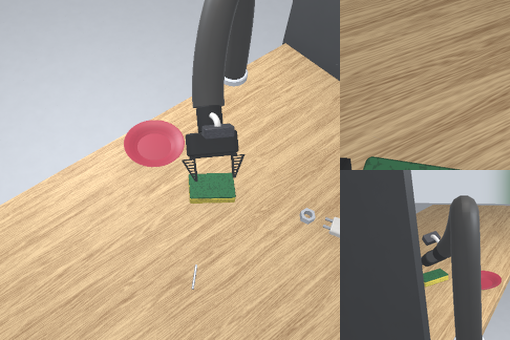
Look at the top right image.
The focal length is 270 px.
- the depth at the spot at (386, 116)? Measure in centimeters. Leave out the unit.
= 21.8
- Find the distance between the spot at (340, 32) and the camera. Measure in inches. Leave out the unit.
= 10.8
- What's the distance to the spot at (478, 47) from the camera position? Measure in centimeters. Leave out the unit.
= 25.6
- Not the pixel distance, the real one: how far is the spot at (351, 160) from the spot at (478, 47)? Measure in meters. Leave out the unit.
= 0.146
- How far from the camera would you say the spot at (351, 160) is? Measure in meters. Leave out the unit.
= 0.199
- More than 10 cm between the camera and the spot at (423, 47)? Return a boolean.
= true
